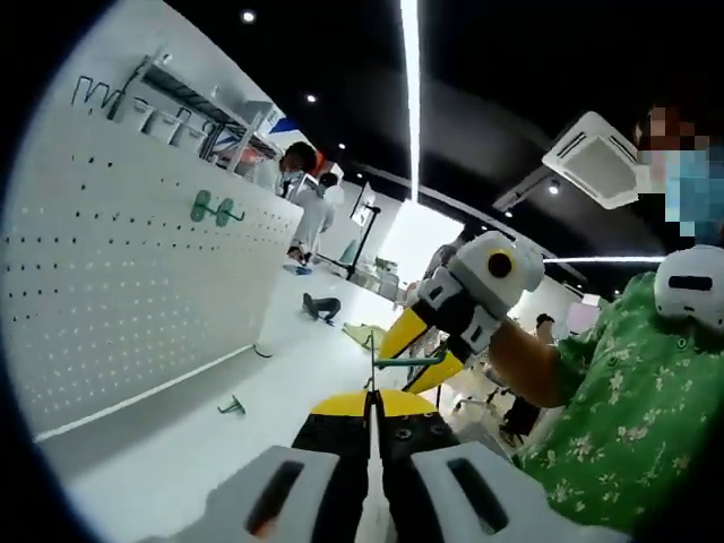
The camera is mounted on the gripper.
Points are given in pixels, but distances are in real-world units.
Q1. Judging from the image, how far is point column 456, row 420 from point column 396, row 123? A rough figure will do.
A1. Roughly 3.88 meters

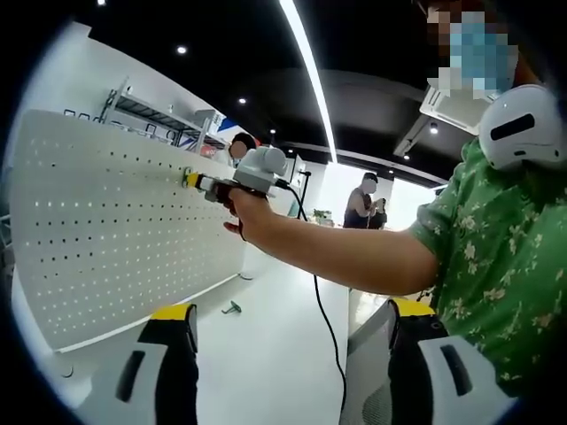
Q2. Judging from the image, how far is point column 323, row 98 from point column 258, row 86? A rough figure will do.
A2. Roughly 1.41 meters

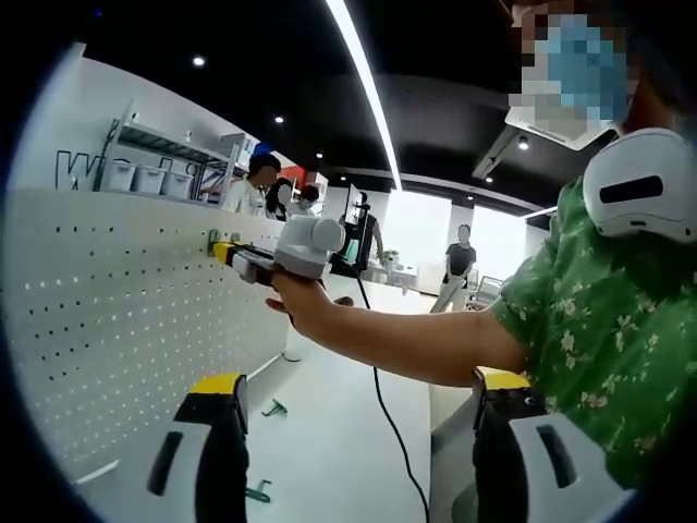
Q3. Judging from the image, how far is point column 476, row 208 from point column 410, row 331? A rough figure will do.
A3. Roughly 5.96 meters

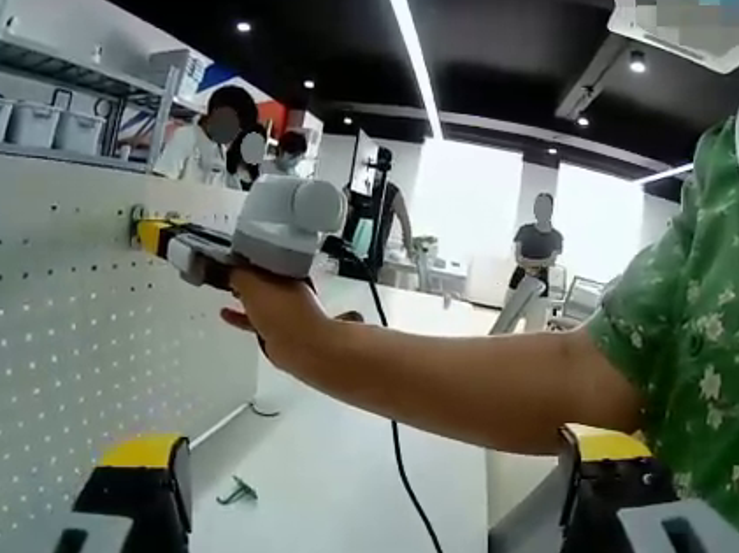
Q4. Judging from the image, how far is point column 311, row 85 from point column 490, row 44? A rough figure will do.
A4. Roughly 2.63 meters

